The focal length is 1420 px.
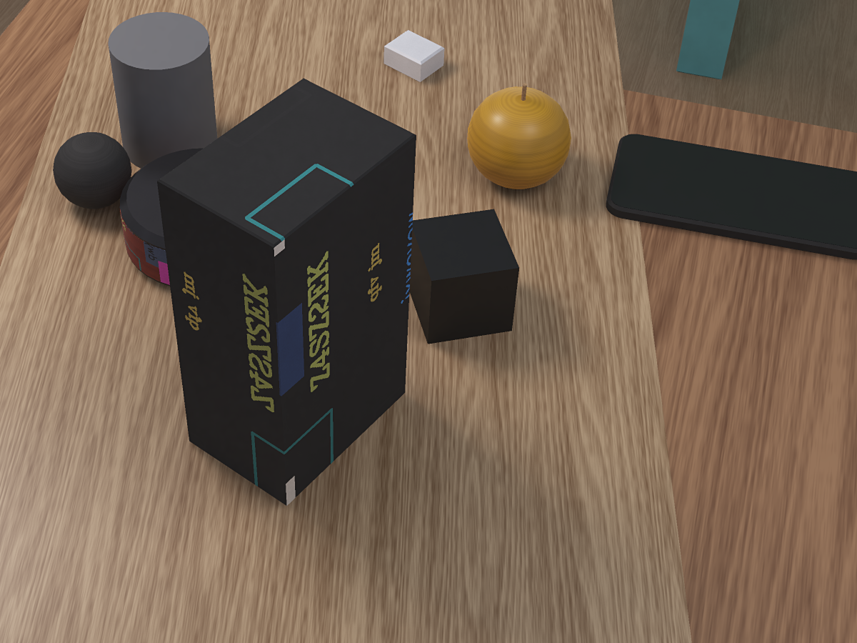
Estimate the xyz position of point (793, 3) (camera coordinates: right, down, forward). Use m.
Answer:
(0.597, -0.521, 2.332)

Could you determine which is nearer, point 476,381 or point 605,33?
point 476,381

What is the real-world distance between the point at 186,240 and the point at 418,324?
0.641 ft

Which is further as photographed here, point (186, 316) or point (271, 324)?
point (186, 316)

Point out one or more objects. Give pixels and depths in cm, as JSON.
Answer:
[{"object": "box", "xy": [291, 283], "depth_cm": 57.2}]

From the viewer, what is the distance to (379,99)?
2.914ft

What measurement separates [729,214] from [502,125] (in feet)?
0.46

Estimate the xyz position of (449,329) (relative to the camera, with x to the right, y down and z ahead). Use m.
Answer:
(0.011, 0.004, 0.739)

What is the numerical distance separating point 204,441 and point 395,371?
0.321 ft

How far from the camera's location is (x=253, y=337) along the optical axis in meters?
0.60

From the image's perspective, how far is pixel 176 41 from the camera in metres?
0.80

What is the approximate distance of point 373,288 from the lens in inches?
24.99

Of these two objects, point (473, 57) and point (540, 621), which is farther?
point (473, 57)

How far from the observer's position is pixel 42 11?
94.2 centimetres

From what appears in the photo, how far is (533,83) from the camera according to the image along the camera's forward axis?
906 mm

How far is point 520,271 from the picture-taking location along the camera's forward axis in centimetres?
78.5

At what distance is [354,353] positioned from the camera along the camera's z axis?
2.129 ft

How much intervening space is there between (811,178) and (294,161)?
379 mm
